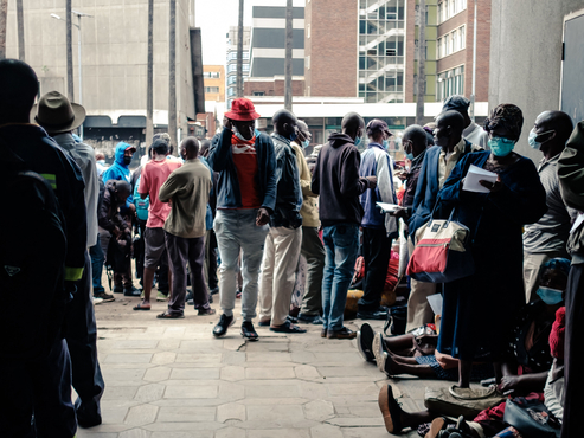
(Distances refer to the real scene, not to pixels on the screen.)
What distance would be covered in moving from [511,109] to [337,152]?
2715 millimetres

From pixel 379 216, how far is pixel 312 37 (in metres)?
56.8

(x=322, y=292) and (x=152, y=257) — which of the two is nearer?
(x=322, y=292)

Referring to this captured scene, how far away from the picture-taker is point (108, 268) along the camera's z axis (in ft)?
32.1

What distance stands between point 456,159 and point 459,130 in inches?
8.2

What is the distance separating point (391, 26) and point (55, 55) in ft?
95.0

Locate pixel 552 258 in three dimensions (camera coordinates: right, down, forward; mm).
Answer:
(1786, 273, 4397)

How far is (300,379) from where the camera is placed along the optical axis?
506 cm

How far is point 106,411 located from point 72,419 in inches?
45.7

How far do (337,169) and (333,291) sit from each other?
4.02 feet

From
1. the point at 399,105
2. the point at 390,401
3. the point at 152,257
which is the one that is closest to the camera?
the point at 390,401

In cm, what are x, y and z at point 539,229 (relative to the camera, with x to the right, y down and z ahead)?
(176, 7, 458)

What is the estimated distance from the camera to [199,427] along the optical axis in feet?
13.3

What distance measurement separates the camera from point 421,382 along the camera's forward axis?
4.83 metres

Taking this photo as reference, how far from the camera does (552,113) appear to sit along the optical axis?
4613 mm

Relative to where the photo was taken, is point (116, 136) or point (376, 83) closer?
point (116, 136)

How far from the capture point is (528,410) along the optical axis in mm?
3411

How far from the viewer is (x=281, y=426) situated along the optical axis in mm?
4061

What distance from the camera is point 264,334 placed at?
6651 millimetres

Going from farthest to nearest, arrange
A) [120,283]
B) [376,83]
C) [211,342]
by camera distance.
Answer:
[376,83] → [120,283] → [211,342]

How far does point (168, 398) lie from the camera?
4603 mm

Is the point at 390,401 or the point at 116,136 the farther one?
the point at 116,136

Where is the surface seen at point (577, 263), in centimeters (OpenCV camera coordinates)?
(125, 19, 279)
